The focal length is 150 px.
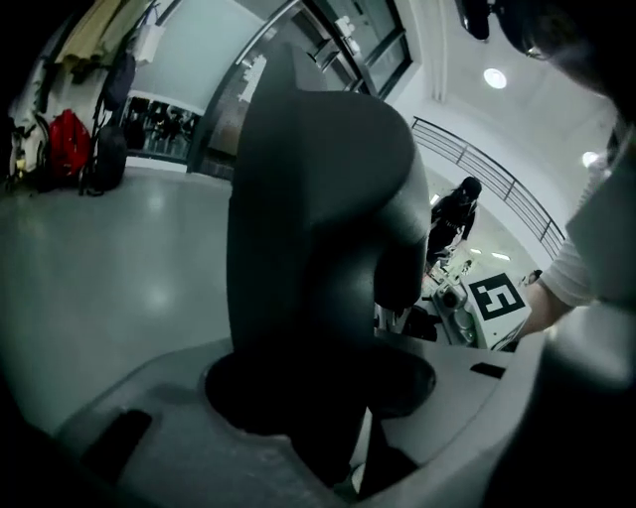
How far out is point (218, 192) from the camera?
1309 mm

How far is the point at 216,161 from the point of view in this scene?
1.47 metres

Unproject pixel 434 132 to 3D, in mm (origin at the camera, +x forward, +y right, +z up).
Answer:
(2966, 3306, 3450)

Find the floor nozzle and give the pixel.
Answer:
(312, 197)

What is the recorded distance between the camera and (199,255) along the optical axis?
63.1cm

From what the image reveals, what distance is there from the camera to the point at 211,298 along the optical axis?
509 mm

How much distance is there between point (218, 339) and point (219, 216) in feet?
3.00

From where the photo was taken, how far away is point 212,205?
1.05 m

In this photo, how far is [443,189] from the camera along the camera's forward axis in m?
3.47

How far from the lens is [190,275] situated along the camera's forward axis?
20.52 inches

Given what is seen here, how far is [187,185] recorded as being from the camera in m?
1.08

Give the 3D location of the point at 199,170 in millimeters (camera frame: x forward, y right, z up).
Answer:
(1383, -1440, 989)
